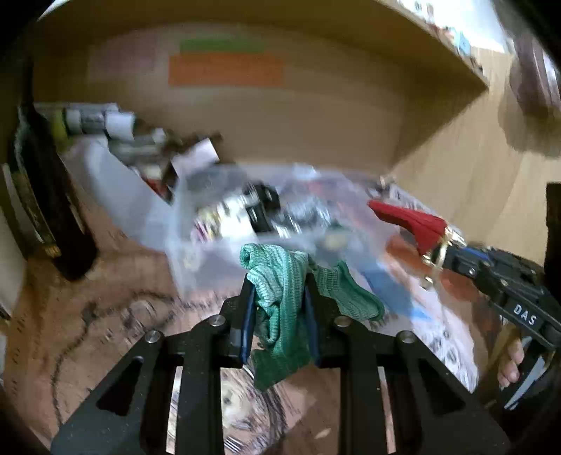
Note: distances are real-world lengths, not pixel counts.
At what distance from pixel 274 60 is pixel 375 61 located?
0.223 meters

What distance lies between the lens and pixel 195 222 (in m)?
0.197

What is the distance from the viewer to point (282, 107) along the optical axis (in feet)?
1.183

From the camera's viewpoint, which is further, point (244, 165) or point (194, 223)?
point (244, 165)

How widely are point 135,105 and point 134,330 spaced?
0.356 meters

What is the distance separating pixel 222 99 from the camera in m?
0.323

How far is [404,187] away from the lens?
0.463 metres

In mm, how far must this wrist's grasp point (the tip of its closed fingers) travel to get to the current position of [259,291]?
34

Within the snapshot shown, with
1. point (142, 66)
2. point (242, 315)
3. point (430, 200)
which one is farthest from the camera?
point (430, 200)

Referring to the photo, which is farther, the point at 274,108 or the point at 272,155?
the point at 272,155

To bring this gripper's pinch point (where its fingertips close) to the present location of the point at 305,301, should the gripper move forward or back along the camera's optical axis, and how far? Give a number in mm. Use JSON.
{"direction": "back", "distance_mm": 32}

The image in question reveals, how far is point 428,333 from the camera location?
179 mm

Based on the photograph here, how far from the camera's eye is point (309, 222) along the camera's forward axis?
243 mm

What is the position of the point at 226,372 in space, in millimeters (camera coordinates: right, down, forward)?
(-44, 122, 143)

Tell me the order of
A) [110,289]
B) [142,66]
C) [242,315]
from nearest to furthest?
[242,315], [110,289], [142,66]

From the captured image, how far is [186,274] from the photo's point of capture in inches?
7.01

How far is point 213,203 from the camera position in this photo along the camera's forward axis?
32.7 cm

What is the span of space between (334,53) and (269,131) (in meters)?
0.210

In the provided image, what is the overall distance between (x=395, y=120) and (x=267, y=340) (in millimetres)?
538

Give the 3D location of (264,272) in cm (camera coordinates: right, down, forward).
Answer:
(-0.8, 2.3, 10.3)

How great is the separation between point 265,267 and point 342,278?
6.0 cm

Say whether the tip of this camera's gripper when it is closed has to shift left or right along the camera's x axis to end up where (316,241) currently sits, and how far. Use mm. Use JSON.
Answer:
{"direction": "right", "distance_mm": 35}

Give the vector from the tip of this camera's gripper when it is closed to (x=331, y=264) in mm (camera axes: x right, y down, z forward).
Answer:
(59, 10, 108)

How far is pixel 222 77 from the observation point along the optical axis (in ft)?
0.975

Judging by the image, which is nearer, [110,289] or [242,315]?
[242,315]

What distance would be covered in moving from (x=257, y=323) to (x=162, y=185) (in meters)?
0.279

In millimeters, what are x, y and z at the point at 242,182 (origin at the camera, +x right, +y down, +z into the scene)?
(-59, -66, 327)
